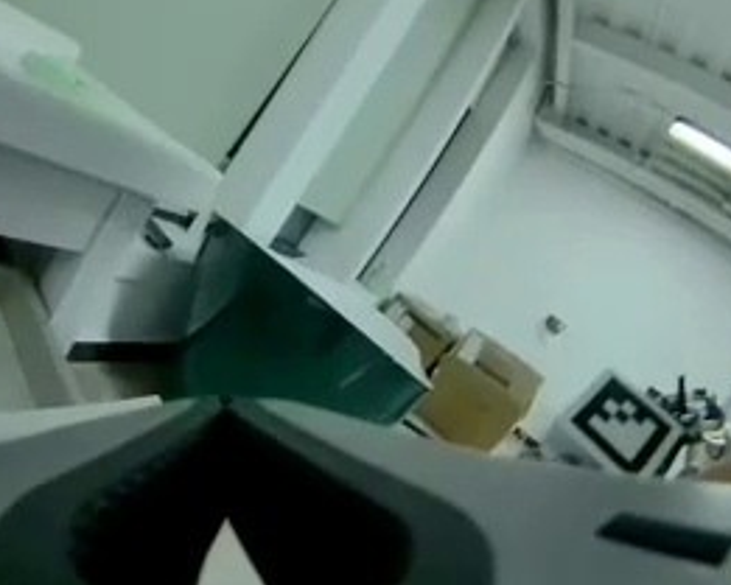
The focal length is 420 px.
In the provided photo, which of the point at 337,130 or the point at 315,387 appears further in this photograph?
the point at 337,130

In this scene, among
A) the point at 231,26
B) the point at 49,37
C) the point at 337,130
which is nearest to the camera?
the point at 49,37

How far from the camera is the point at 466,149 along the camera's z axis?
9.609ft

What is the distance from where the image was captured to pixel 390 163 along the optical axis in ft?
7.31

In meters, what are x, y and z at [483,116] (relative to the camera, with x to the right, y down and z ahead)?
(0.878, -1.194, 2.899)

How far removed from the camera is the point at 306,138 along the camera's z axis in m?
1.31

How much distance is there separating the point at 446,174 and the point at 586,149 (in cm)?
166.6

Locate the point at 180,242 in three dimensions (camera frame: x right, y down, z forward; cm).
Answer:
(-56.6, -14.4, 122.3)

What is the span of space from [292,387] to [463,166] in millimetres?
2449

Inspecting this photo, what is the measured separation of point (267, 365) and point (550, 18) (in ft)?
9.86

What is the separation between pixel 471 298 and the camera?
421.4cm

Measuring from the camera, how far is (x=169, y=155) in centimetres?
32.5

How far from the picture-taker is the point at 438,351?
279.6cm

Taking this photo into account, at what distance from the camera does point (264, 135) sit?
131.3 cm

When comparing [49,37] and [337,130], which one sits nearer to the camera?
[49,37]

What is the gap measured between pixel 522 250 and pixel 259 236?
3.26 metres

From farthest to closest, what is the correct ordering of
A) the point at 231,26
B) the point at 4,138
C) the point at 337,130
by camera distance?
1. the point at 337,130
2. the point at 231,26
3. the point at 4,138

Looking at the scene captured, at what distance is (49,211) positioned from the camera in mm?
295

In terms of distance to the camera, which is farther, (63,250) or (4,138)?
(63,250)

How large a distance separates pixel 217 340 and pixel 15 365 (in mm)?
611

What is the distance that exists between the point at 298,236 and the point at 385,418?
1.62 m

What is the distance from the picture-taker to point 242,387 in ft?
3.14

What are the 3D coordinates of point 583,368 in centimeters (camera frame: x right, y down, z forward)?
(199.8, 72.6, 400.3)
